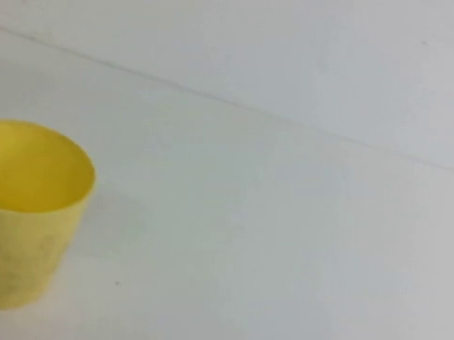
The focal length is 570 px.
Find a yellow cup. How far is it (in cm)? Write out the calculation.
Pixel: (18, 181)
Endpoints: (13, 121), (24, 303)
Apparent size = sqrt((24 - 13)**2 + (303 - 121)**2) = 182 px
True size ~ 10.1 cm
Distance = focal length * true size / apparent size = 570 * 10.1 / 182 = 31.6 cm
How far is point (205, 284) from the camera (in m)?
0.389
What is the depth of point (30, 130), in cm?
31.6
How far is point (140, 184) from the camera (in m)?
0.454
